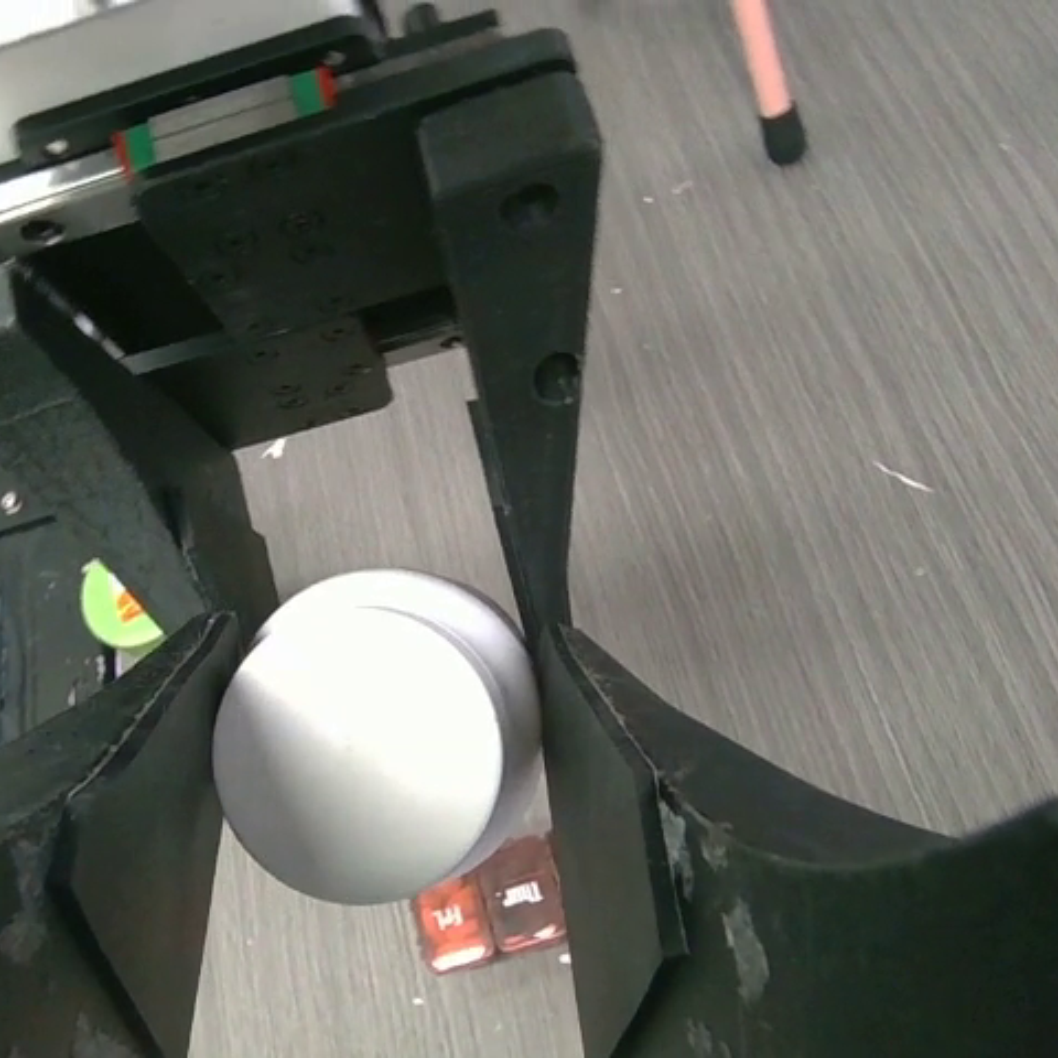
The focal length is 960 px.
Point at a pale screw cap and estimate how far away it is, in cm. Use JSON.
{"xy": [380, 728], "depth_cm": 12.3}
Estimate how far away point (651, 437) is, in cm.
44.0
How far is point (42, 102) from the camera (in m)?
0.126
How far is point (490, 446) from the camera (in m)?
0.156
